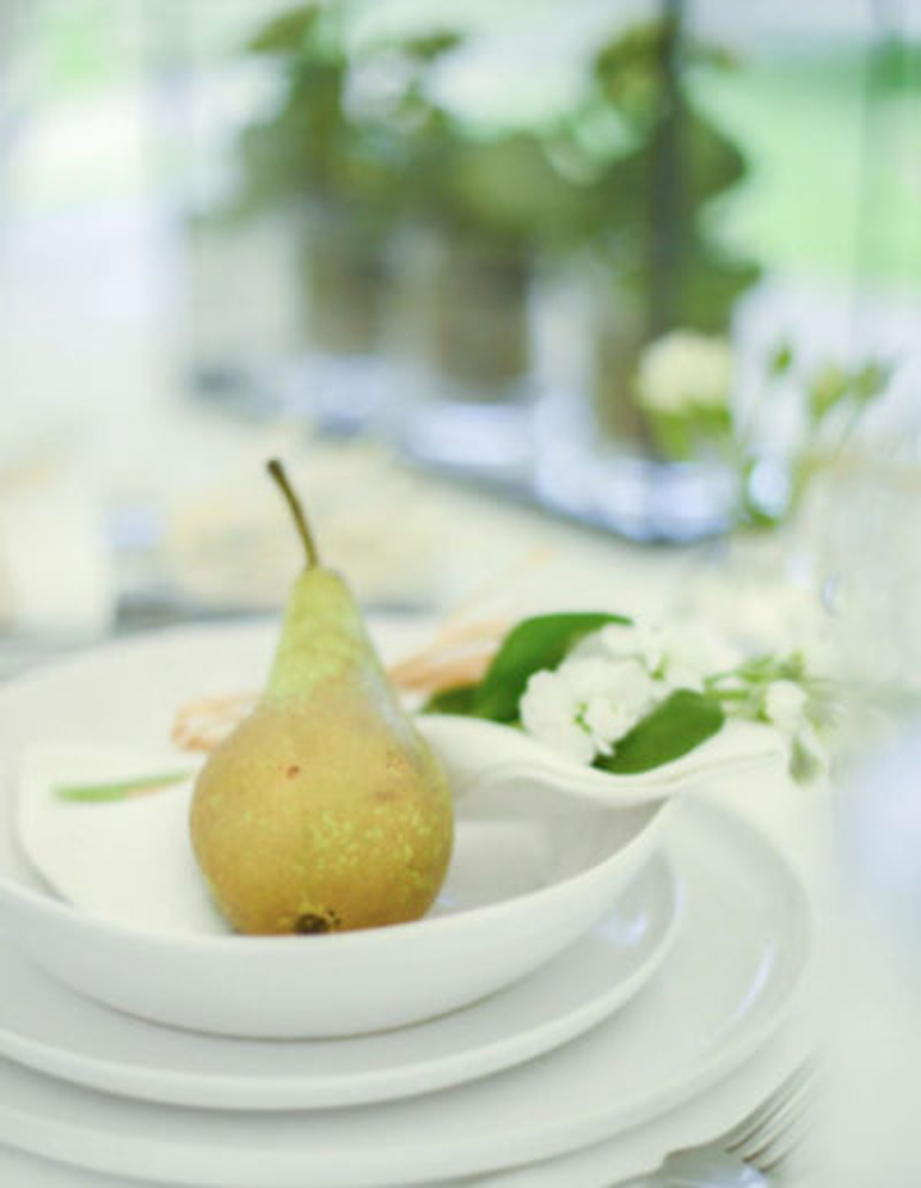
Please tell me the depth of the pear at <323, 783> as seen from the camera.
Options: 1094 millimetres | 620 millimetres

620 millimetres

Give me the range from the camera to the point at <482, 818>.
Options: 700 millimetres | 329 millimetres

700 millimetres

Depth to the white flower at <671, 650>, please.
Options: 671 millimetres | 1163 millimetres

671 millimetres

